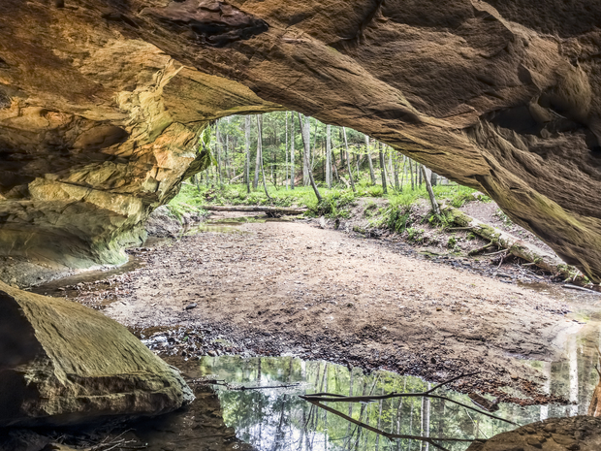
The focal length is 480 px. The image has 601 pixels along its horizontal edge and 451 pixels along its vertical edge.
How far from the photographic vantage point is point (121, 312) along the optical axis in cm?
897

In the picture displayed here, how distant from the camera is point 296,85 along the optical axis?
181 inches

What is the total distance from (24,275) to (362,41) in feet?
33.2

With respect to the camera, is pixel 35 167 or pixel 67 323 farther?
pixel 35 167

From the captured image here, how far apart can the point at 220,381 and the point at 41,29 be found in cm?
448

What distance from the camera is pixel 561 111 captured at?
3119 mm

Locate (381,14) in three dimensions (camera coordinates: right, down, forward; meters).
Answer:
(0.52, -1.33, 2.99)

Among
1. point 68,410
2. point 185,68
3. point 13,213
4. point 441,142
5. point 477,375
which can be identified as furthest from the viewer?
point 13,213

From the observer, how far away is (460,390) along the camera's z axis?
603 centimetres

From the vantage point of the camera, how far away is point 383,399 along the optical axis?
5.82 m

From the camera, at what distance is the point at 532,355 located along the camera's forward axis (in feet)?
23.1

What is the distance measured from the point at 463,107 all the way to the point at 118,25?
3245mm

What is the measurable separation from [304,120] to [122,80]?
25.2 metres

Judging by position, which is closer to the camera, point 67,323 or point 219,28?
point 219,28

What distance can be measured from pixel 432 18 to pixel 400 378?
4.90 m

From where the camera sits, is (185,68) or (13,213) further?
(13,213)

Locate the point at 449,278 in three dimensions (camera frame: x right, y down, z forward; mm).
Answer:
(3670, 1311, 11453)

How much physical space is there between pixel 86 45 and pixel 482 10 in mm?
4173

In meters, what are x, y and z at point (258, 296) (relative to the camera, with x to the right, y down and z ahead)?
(-0.83, 1.45, 9.85)

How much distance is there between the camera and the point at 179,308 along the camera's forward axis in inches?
364

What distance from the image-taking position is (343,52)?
141 inches

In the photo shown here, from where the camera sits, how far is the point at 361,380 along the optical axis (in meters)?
6.41

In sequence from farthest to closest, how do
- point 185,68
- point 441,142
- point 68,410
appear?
point 185,68 → point 441,142 → point 68,410
